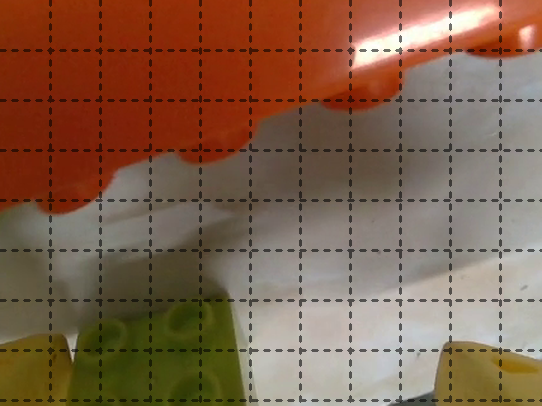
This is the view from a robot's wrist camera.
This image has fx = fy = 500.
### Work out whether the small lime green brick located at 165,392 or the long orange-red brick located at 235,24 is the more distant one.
small lime green brick

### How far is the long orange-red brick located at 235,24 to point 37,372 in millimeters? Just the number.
68

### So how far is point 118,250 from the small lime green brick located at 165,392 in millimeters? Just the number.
26

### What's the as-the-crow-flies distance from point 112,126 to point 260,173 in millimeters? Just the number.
45

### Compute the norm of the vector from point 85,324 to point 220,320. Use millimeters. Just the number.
28

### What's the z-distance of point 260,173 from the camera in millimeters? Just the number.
86

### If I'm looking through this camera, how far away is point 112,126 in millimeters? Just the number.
42

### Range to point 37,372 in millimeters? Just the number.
80

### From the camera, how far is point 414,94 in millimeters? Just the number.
82

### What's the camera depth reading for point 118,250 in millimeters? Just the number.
90

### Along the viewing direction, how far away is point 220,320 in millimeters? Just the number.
96

